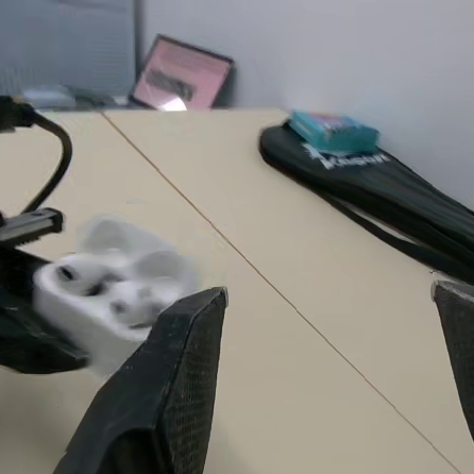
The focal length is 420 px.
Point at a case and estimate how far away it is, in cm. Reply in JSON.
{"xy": [117, 285], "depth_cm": 15.2}
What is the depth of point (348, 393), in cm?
32.0
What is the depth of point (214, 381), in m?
0.088
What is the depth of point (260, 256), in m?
0.441
